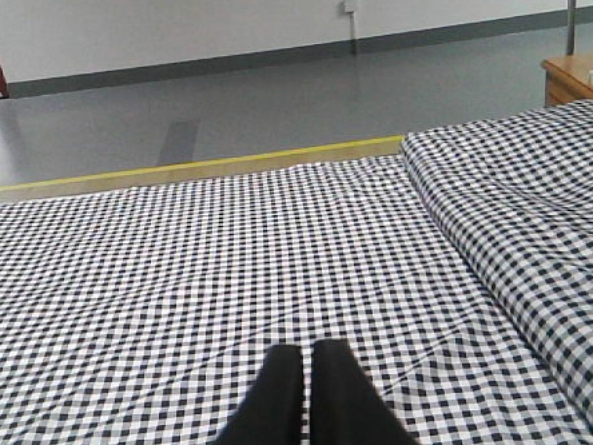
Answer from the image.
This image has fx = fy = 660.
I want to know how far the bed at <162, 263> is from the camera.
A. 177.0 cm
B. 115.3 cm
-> B. 115.3 cm
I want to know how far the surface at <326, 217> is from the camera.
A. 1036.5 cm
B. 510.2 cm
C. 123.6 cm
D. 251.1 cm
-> C. 123.6 cm
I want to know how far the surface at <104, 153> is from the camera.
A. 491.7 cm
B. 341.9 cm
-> B. 341.9 cm
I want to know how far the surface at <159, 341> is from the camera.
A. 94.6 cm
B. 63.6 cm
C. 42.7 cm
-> A. 94.6 cm
